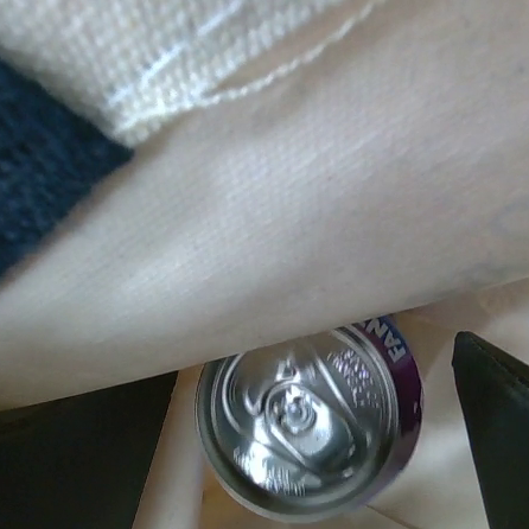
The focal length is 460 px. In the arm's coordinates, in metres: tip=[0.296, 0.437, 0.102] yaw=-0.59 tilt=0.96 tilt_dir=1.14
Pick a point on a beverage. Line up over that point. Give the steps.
Beverage: pixel (303, 422)
Where the gripper would land: (314, 342)
Offset right in the image ≈ 0.004 m
Offset up in the image ≈ -0.020 m
Image right, in the arm's axes = (cos(yaw), sin(yaw)) = (cos(-0.59), sin(-0.59)) = (0.831, -0.556)
Image up, in the arm's axes = (-sin(yaw), cos(yaw)) = (0.556, 0.831)
Move = offset right × image right + offset up × image up = 0.004 × (0.831, -0.556) + (-0.020) × (0.556, 0.831) = (-0.008, -0.019) m
Goal = tip + move = (0.296, 0.437) + (-0.008, -0.019) = (0.288, 0.418) m
Distance to move = √((-0.008)² + (-0.019)²) = 0.021 m
Lined up before moving (within 0.02 m)? 0.021 ≥ 0.02, so no
